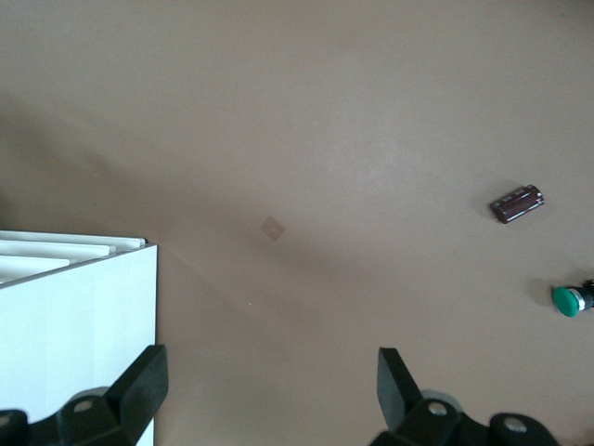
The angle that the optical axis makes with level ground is 81 deg.
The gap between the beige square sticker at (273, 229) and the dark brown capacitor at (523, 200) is 27.5 cm.
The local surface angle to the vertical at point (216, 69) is 90 deg.
